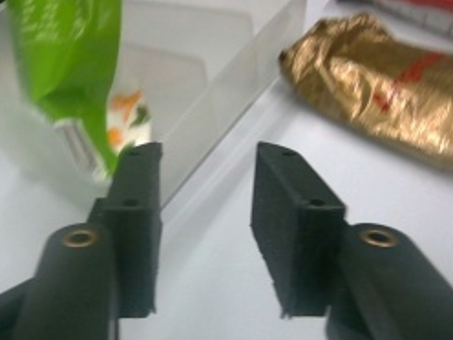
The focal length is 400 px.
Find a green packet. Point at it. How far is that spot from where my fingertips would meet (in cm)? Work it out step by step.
Where the fingertips would meet: at (200, 171), depth ≈ 10.8 cm
Green packet: at (63, 0), depth ≈ 17.9 cm
Ahead = object depth − fingertip depth = 17.9 − 10.8 = 7.1 cm
Right of the fingertips ≈ -5.9 cm
Down from the fingertips ≈ -8.0 cm
Straight-line distance = √(ahead² + right² + down²) = √(7.1² + (-5.9)² + (-8.0)²) = 12.2 cm
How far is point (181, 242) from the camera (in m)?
0.218
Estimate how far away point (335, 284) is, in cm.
8.2
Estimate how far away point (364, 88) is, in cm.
23.7
